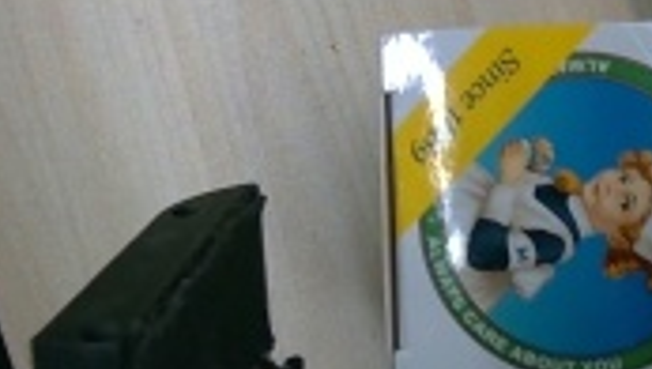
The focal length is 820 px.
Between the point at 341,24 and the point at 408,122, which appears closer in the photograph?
the point at 408,122

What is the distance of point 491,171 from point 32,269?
0.331 ft

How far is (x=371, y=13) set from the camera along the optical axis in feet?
0.530

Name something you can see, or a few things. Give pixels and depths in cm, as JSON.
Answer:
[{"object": "small box", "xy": [570, 212], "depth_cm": 10.9}]

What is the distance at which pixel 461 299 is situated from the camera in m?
0.112

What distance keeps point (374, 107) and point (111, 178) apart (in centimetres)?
5.3

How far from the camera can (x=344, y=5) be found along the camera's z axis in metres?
0.162

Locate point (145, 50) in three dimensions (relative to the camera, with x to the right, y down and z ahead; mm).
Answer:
(-34, -26, 168)

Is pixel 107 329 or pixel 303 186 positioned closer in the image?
pixel 107 329

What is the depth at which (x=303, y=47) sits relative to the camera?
163 mm

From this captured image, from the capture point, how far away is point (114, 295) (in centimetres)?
7.7

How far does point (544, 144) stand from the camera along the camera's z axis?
11.0 centimetres

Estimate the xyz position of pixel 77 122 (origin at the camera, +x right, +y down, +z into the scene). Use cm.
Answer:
(-4.7, -1.2, 17.0)

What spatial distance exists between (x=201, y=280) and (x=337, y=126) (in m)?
0.084

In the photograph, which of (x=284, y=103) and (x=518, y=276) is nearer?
(x=518, y=276)

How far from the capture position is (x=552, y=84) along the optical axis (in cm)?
10.9

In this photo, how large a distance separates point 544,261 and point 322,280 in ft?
0.203

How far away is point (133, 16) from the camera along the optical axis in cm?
16.8
